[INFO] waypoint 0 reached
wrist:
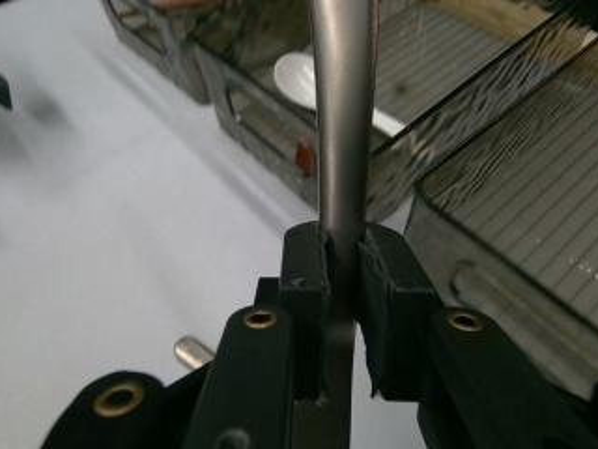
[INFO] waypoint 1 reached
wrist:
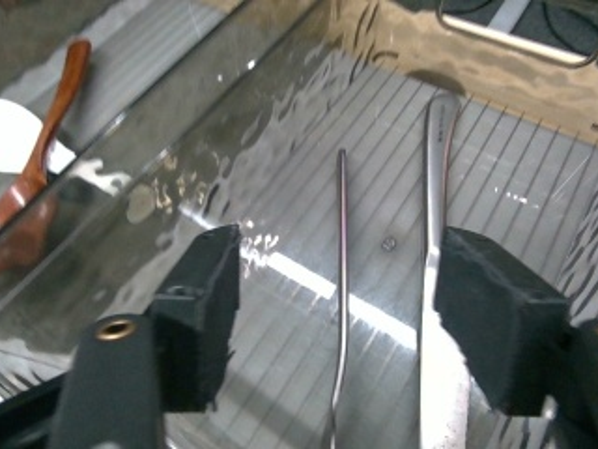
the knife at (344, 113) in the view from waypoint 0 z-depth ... 80 mm
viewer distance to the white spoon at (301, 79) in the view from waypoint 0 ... 311 mm
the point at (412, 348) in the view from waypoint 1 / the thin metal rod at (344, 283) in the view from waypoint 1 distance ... 42 mm
